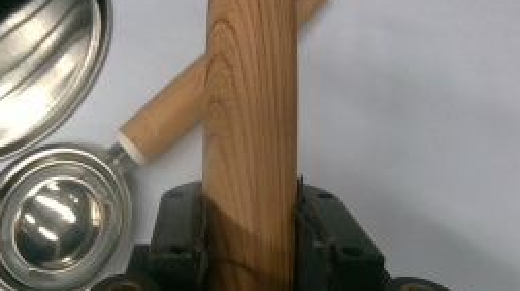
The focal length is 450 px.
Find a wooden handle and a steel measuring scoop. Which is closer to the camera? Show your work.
Wooden handle: pixel (248, 157), depth ~ 9.6 cm
Steel measuring scoop: pixel (54, 217), depth ~ 20.2 cm
Depths: 9.6 < 20.2
Answer: wooden handle
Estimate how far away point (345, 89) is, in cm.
20.4
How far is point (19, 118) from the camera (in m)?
0.228
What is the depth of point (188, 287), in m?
0.076
